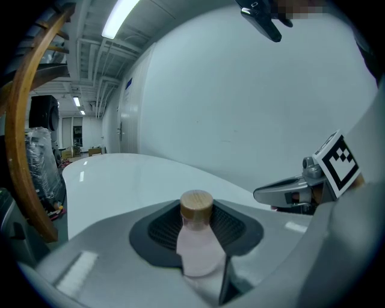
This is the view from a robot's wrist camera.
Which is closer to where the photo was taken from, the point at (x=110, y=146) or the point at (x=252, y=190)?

The point at (x=252, y=190)

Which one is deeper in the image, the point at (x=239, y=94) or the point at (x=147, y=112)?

The point at (x=147, y=112)

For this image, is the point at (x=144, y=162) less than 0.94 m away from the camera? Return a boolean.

True

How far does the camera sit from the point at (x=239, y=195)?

0.265 m

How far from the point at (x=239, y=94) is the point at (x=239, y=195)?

0.399 m

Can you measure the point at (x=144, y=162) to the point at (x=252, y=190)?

0.593 m

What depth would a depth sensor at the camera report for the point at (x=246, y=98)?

0.306 m

